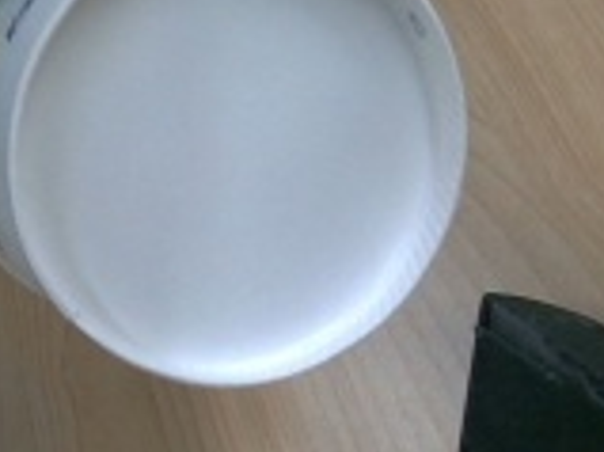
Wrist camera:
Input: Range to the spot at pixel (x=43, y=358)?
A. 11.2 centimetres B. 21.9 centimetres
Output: B. 21.9 centimetres
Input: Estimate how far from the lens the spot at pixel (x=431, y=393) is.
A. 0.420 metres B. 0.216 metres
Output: B. 0.216 metres
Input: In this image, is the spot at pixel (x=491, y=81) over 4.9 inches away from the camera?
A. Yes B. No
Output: A. Yes
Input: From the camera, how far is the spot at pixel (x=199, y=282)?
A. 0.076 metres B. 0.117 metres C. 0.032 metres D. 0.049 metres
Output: B. 0.117 metres
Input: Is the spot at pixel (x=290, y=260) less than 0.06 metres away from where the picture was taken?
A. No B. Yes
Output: A. No
